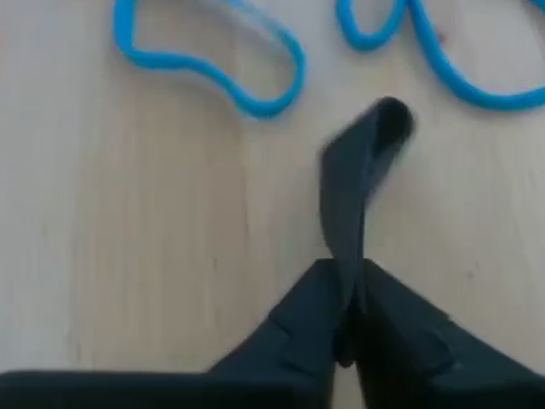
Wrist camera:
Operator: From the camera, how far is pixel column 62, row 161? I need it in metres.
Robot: 0.134
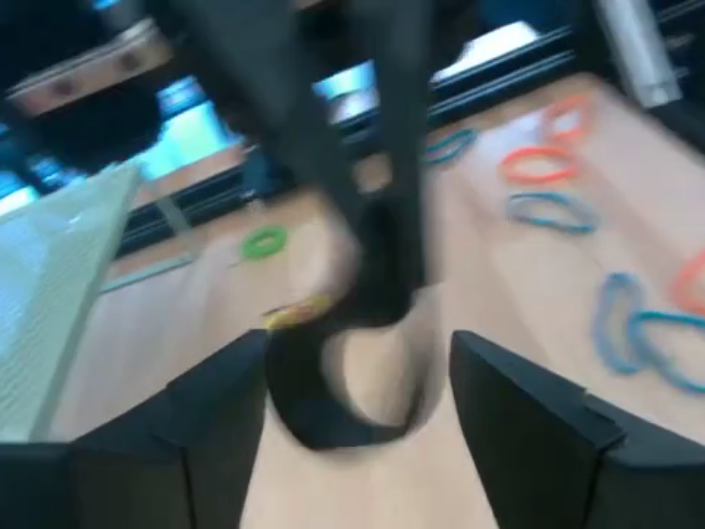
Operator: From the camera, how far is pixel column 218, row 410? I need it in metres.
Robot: 0.067
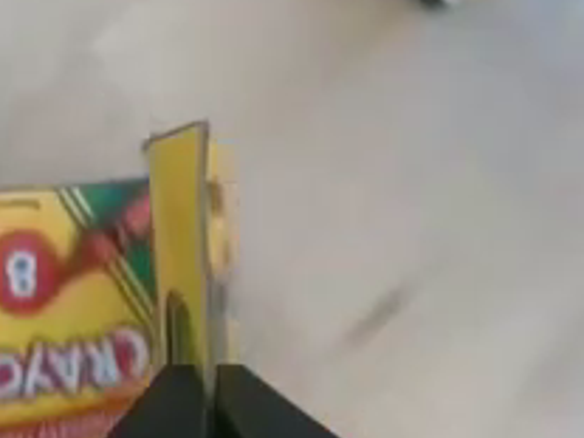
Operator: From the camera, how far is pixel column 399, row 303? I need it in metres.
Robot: 0.239
